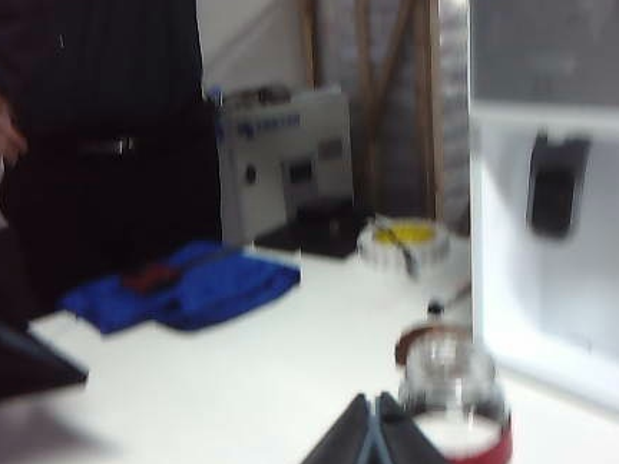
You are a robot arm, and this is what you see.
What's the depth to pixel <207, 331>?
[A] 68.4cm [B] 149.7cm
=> [A]
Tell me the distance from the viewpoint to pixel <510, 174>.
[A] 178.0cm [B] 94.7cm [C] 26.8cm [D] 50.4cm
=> [D]
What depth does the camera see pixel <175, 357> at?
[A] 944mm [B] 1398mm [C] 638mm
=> [C]
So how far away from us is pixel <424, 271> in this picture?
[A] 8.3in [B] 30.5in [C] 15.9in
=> [B]
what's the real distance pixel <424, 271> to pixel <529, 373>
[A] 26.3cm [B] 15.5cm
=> [A]
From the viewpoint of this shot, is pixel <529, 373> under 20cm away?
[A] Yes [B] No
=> [B]
